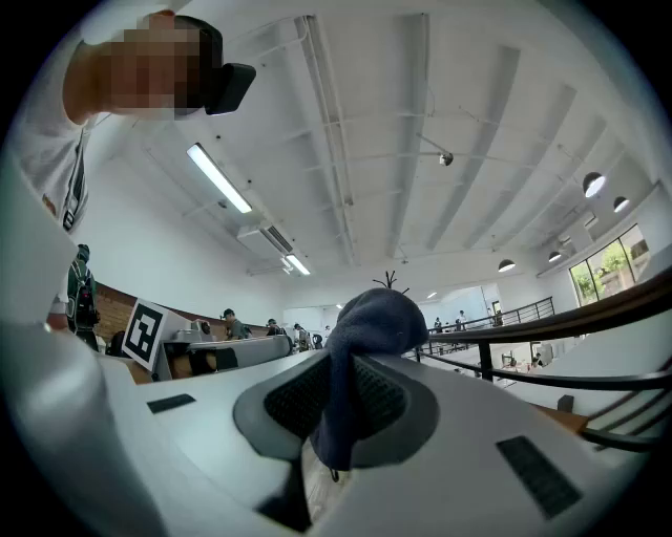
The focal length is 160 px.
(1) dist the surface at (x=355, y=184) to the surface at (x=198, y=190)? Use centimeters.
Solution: 365 centimeters
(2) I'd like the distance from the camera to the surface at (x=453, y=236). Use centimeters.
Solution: 500 centimeters
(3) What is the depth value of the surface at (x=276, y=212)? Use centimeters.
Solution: 400 centimeters
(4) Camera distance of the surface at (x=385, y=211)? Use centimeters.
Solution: 426 centimeters
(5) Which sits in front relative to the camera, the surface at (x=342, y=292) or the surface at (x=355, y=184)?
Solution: the surface at (x=355, y=184)
